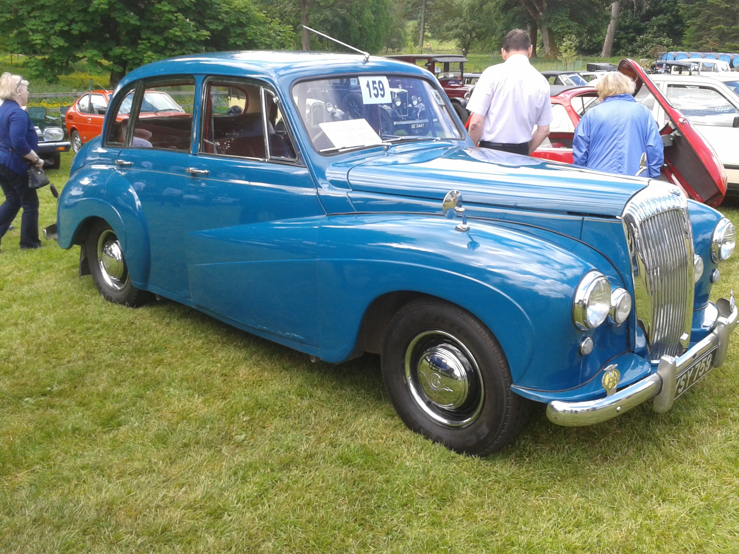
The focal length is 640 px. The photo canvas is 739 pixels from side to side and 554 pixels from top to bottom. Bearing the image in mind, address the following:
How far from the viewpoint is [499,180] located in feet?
10.4

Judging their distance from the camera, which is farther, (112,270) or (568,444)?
(112,270)

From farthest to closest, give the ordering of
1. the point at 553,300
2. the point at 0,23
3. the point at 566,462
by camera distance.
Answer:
the point at 0,23 → the point at 566,462 → the point at 553,300

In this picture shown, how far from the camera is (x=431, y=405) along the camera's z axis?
126 inches

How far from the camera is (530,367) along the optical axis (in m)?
2.65

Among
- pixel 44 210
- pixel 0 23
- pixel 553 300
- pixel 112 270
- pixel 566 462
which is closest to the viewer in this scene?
pixel 553 300

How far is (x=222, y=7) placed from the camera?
75.2 ft

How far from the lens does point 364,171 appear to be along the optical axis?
11.3 feet

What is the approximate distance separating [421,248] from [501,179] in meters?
0.61

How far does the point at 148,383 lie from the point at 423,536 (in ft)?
6.93

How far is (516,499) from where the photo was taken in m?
2.80

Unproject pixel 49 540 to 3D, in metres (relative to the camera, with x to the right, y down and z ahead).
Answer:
(-1.29, 1.07, 2.59)

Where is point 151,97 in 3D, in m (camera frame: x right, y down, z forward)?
(-1.58, -1.30, 4.64)

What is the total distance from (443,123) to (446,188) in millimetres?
1151

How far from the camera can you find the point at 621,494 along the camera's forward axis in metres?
2.80

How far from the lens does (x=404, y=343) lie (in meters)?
3.14

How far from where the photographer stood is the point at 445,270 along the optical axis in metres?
2.81

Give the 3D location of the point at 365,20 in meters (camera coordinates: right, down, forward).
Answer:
(-0.38, -25.49, 63.53)

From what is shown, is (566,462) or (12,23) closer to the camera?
(566,462)

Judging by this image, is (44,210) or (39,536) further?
(44,210)

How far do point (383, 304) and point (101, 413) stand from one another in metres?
1.72

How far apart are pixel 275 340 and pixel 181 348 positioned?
965mm

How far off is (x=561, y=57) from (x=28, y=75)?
130 ft
